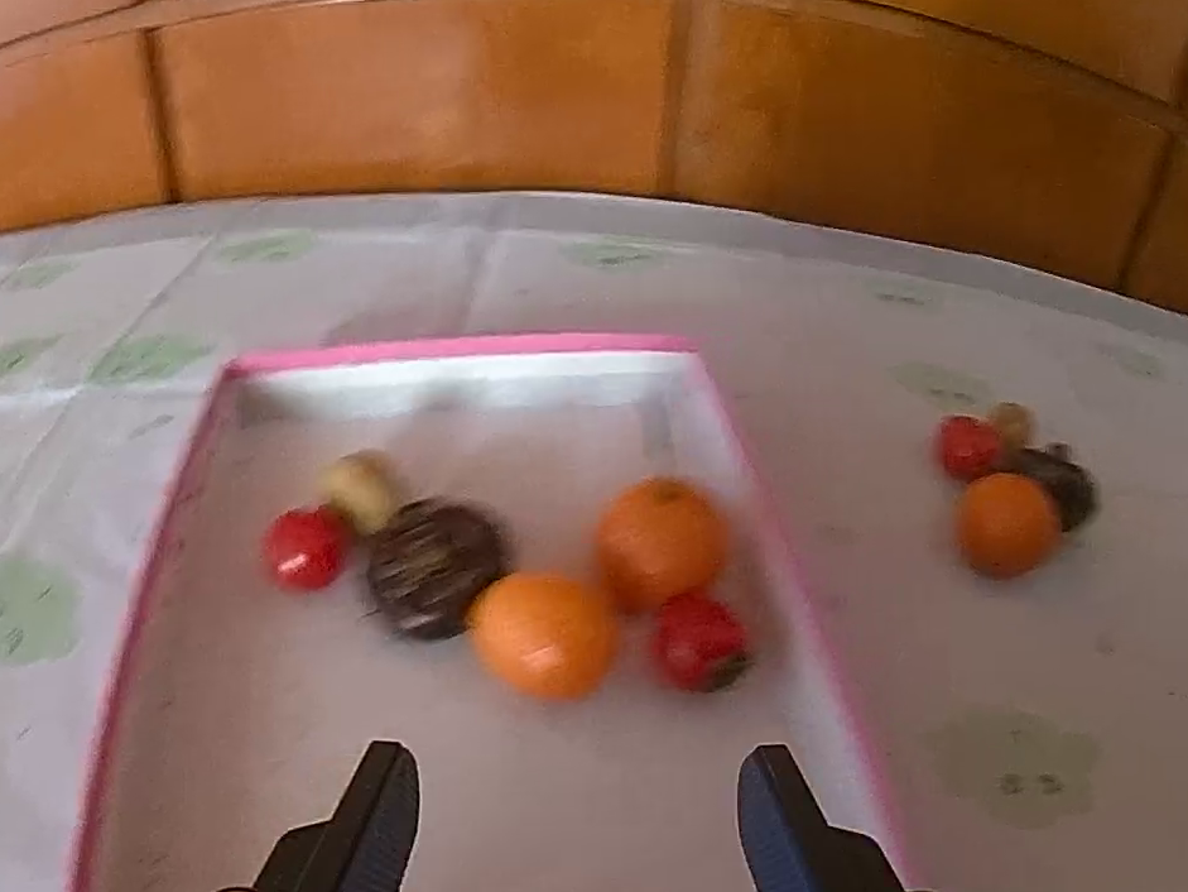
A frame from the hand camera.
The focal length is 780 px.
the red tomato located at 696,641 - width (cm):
2.6
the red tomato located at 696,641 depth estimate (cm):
20.3
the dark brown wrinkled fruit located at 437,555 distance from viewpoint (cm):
21.5
